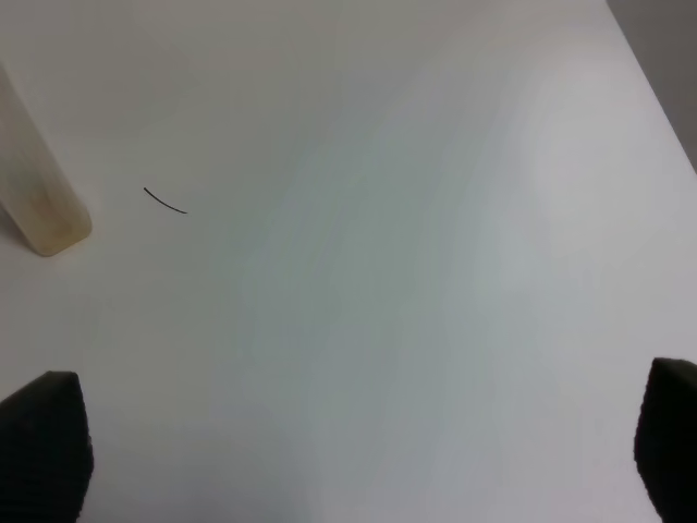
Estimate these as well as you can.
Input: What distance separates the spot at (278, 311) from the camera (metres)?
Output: Approx. 0.404 m
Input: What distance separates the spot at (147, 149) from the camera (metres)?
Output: Approx. 0.483 m
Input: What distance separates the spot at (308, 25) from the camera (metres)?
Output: Approx. 0.586 m
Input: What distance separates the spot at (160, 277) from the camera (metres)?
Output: Approx. 0.417 m
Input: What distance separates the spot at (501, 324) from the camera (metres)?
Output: Approx. 0.402 m
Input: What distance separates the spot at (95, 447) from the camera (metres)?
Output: Approx. 0.108 m
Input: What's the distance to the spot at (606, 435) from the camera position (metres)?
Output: Approx. 0.363 m
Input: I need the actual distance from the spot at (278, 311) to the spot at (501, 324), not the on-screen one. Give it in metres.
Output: Approx. 0.137 m
